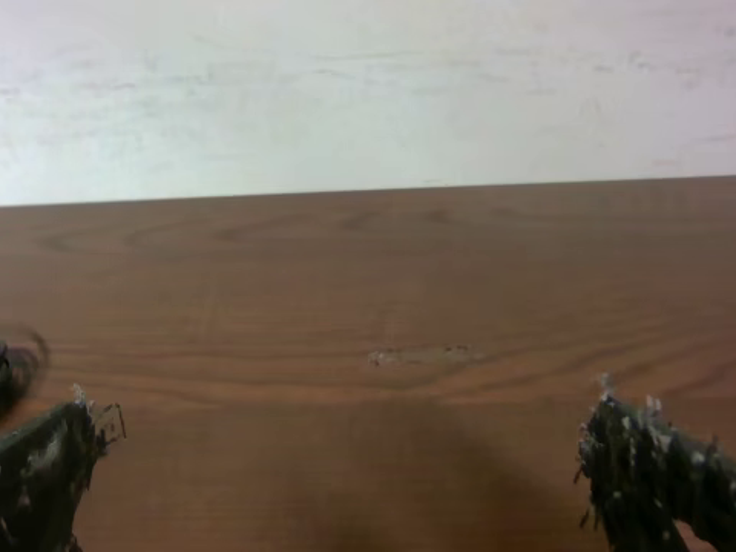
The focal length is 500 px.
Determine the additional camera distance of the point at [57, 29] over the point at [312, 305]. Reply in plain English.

How much farther the point at [57, 29] is than the point at [312, 305] from the camera: 88 millimetres.

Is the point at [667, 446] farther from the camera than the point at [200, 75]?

no

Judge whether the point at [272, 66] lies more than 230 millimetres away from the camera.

yes

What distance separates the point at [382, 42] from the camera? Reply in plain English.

The point at [382, 42] has a depth from the camera of 532 millimetres.

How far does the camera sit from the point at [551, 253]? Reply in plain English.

The distance between the lens and the point at [551, 253] is 482 millimetres.

